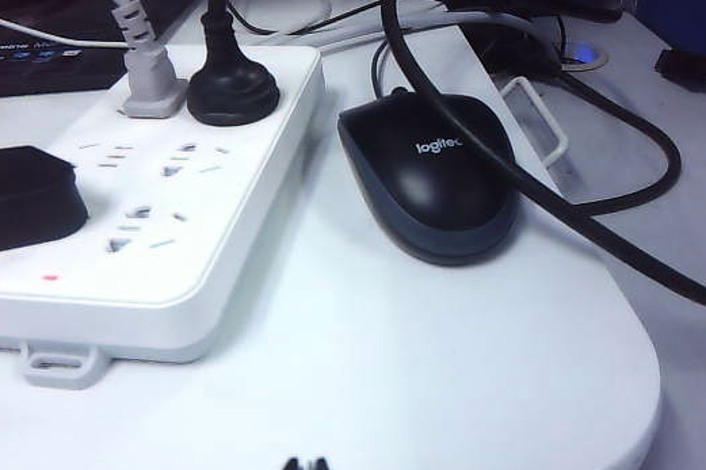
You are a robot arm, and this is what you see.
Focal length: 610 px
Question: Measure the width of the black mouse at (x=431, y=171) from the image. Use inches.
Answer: Around 1.6 inches.

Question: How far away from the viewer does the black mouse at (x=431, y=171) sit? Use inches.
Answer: Around 8.4 inches.

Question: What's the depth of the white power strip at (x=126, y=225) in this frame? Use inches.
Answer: Around 7.7 inches.

